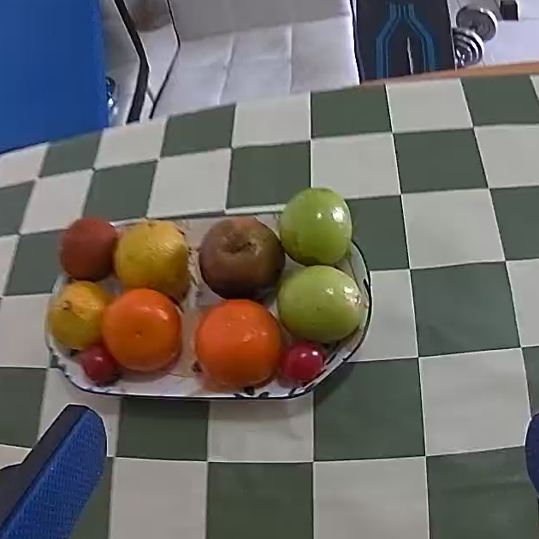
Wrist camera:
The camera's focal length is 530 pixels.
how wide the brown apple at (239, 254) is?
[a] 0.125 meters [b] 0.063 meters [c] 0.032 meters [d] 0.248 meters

[b] 0.063 meters

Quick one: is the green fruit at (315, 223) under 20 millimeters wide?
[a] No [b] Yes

[a] No

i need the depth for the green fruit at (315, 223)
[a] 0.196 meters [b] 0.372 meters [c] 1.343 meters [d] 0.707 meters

[b] 0.372 meters

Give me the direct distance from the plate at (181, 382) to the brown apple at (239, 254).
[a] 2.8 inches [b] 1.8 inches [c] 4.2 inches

[c] 4.2 inches

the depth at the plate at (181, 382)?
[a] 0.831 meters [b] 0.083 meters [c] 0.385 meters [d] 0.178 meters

[c] 0.385 meters

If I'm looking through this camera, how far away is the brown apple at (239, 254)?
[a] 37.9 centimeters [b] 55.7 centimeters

[a] 37.9 centimeters

